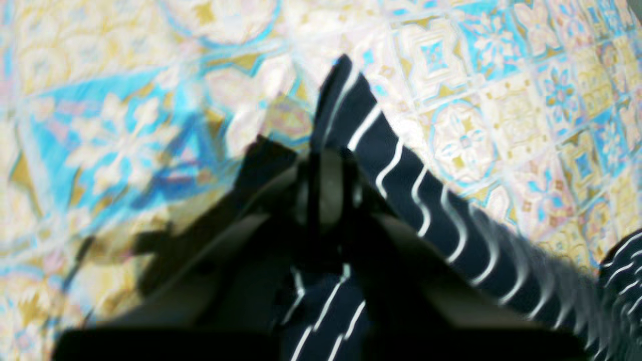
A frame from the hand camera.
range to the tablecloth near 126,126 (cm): 17.5
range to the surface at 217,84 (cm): 19.0
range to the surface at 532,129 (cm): 28.5
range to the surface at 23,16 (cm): 15.3
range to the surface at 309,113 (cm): 20.2
